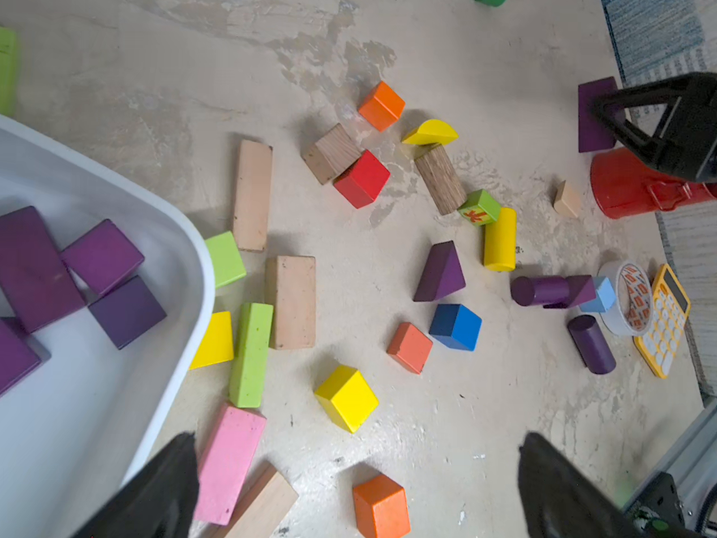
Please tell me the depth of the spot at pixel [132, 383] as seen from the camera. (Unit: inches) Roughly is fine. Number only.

9

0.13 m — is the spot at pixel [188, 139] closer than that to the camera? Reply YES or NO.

NO.

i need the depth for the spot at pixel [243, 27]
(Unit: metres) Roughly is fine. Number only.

0.28

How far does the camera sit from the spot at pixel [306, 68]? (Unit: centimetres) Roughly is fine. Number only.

30

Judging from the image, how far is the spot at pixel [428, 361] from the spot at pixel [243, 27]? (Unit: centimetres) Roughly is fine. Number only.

30

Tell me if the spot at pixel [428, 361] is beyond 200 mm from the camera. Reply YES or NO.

YES.

